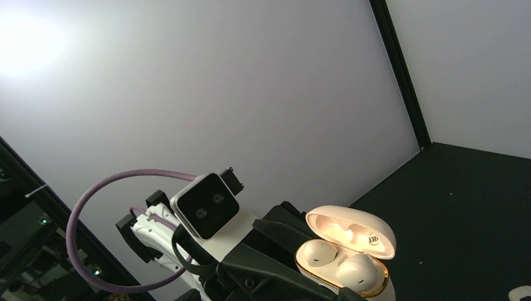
(1) To grasp the small white earbud at x=319, y=250, what opening width is needed?
Solution: 0.7 inches
(2) Estimate the distance between the camera and the case at x=345, y=226.
Solution: 5.8 inches
(3) For this image, determine the depth of the small white earbud at x=319, y=250.
Solution: 5.9 inches
